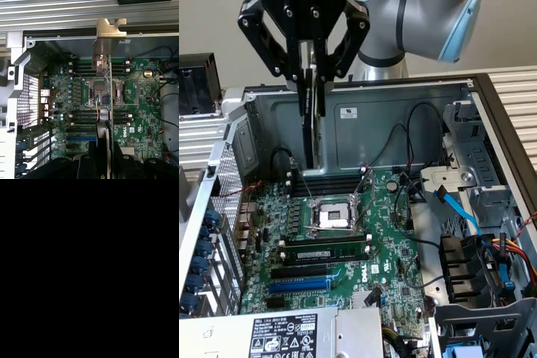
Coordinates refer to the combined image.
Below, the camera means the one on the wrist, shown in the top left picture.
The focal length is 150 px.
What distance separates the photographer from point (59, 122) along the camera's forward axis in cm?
38.8

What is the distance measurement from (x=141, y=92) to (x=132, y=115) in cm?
6.4

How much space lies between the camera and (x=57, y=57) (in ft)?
1.247

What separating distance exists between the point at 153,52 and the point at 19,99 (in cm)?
30.5

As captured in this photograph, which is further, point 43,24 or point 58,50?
point 43,24

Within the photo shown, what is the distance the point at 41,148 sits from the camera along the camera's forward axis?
0.327 meters

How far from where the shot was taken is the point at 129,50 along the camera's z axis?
13.01 inches

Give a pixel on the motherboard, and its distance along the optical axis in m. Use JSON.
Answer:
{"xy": [137, 97], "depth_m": 0.374}

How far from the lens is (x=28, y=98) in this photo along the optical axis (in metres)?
0.313

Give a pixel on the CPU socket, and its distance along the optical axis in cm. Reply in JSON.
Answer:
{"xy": [100, 87], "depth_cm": 38.4}

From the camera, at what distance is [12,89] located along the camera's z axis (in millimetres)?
422

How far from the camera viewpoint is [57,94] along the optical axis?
15.43 inches

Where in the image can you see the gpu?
(109, 93)

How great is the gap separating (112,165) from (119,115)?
0.260 m

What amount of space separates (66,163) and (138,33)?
0.224m

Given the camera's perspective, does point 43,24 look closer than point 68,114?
No

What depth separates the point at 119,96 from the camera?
0.373 meters

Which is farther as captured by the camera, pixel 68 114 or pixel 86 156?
pixel 68 114

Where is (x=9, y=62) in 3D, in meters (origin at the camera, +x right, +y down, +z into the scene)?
(-0.211, -0.072, 0.388)

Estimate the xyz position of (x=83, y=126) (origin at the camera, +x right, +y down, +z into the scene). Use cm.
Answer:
(-1.5, 9.5, 38.0)
